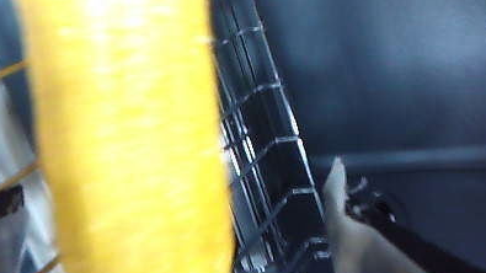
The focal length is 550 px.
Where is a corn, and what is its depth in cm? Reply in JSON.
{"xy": [122, 133], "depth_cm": 11.7}
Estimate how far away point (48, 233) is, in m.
0.197
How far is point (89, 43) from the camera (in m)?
0.114
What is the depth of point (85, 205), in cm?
12.0
